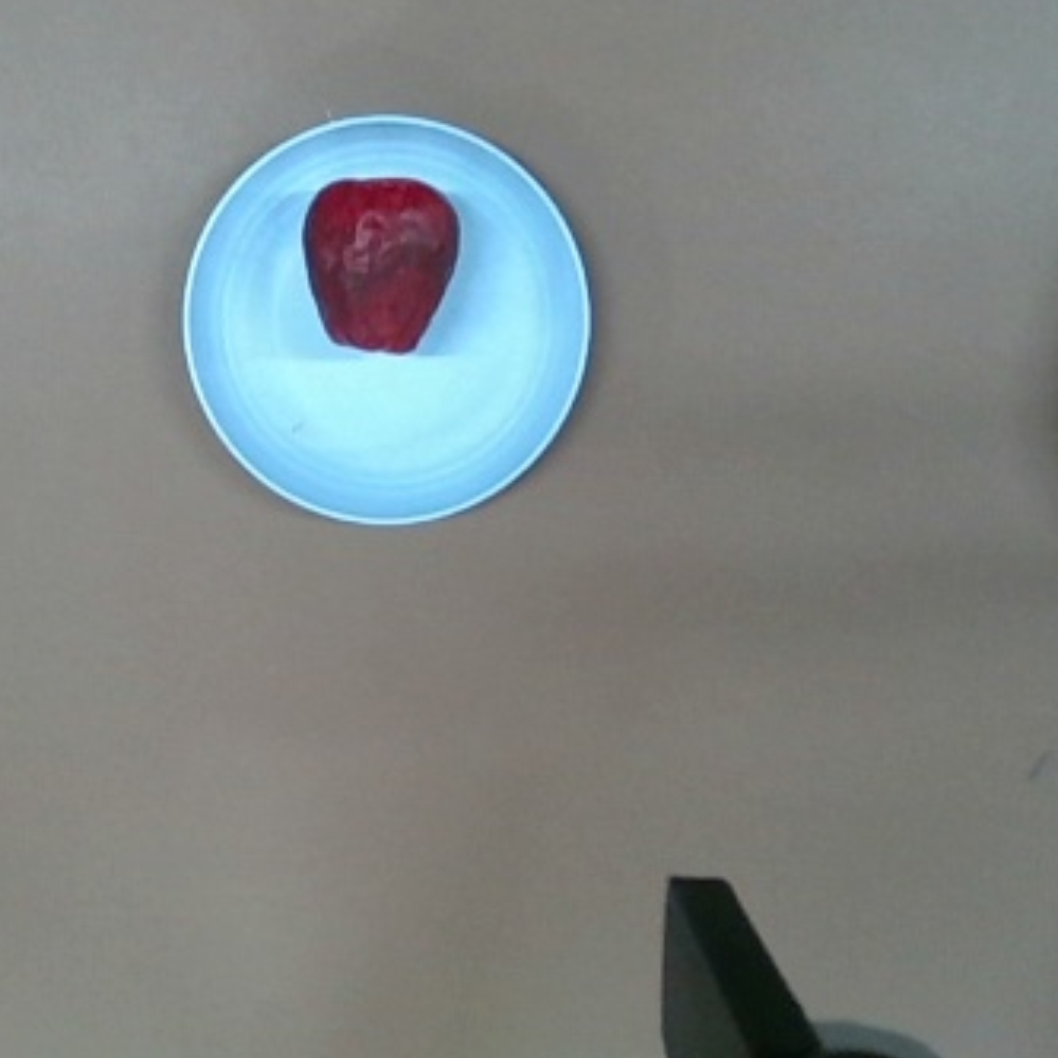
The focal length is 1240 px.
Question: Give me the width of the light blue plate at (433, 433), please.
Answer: ~7.9 inches.

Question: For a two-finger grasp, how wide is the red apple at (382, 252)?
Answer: ~2.7 inches.

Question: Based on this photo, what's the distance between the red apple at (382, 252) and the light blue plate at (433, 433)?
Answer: ~4.5 inches.

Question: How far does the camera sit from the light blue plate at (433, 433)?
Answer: ~24.9 inches.

